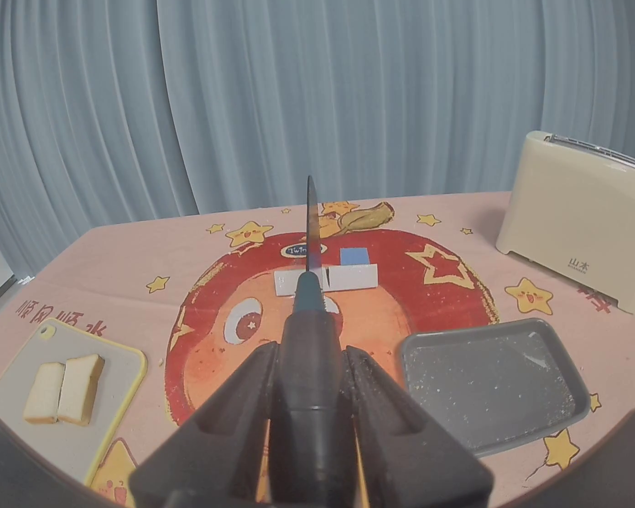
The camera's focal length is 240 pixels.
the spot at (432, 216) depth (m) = 0.382
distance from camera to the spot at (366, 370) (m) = 0.076
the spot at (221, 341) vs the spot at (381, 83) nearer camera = spot at (221, 341)
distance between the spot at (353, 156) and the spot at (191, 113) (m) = 0.667
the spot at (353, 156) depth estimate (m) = 0.873
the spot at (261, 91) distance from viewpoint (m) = 0.753
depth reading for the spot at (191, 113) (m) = 0.757
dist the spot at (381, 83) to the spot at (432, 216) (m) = 0.628
